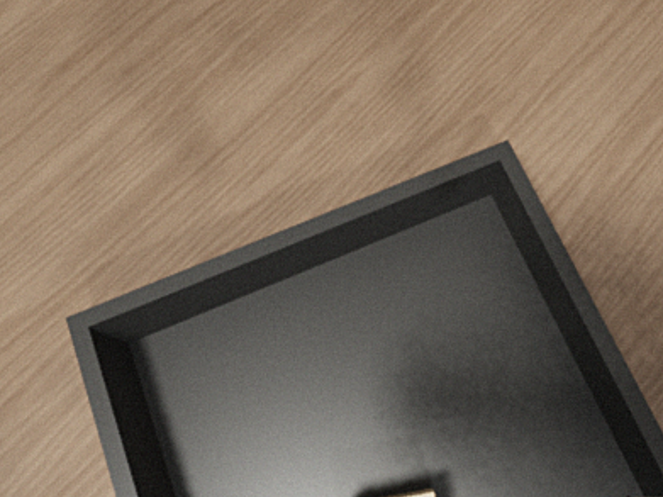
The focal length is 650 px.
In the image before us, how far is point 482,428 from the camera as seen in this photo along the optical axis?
0.293 m

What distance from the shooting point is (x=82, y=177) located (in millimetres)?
364

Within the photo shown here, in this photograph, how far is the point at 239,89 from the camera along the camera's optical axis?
37.0 centimetres

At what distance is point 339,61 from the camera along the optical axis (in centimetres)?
36.7

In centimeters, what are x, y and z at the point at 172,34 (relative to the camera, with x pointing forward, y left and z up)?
(38.6, 8.8, 12.0)

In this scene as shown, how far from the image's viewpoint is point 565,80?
1.135ft

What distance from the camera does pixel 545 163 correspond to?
332 millimetres

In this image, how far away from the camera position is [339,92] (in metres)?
0.361

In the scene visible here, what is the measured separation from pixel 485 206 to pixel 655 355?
4.32 inches

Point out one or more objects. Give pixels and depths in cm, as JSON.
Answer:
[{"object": "tray", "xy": [384, 401], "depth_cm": 30.3}]

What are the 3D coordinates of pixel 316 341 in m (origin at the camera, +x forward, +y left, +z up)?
(0.316, 0.007, -0.045)

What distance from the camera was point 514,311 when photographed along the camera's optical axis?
0.307m
